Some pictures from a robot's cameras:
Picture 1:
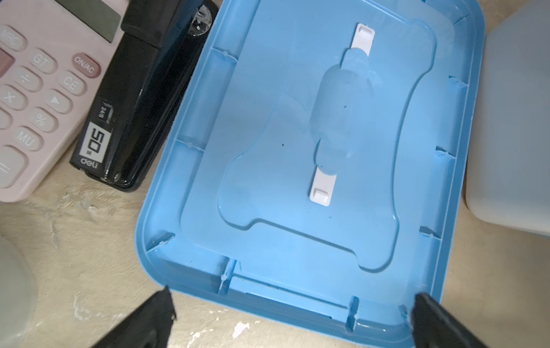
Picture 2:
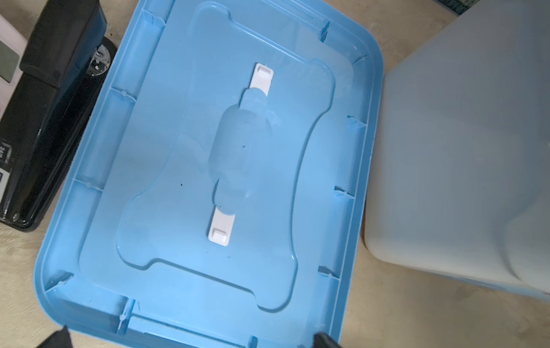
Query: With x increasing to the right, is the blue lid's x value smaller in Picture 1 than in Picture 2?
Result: no
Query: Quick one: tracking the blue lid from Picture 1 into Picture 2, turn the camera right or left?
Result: left
